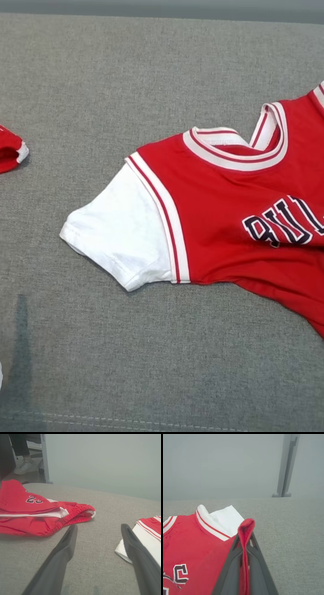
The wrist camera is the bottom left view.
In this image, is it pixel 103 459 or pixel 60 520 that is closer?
pixel 60 520

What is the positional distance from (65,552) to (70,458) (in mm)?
735

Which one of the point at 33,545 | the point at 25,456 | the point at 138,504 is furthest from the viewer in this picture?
the point at 25,456

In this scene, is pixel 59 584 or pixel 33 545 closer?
pixel 59 584

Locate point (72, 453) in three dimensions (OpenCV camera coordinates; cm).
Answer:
(-4.2, -36.7, 68.9)

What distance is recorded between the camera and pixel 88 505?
283 mm

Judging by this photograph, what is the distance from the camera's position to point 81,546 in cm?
23.2

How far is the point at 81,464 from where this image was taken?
2.354 feet

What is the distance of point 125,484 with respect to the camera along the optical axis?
2.353ft

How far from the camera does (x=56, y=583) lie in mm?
65

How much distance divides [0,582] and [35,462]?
180.4cm

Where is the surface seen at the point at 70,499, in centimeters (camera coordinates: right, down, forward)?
(-3.0, -5.0, 38.5)

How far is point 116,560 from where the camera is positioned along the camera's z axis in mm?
208

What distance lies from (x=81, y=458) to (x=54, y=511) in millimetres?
555

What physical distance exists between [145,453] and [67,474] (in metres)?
0.50

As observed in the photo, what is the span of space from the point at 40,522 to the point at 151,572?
0.753 feet

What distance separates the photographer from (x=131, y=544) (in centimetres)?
7.3

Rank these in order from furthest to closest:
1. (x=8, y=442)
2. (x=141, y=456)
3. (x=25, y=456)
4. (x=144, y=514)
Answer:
(x=25, y=456)
(x=8, y=442)
(x=141, y=456)
(x=144, y=514)

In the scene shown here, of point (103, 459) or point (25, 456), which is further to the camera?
point (25, 456)

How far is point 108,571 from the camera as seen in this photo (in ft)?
0.63

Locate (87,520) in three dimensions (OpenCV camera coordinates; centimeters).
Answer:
(1.9, 1.6, 28.4)

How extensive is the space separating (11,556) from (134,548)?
22.7 centimetres

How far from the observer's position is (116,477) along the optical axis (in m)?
0.71
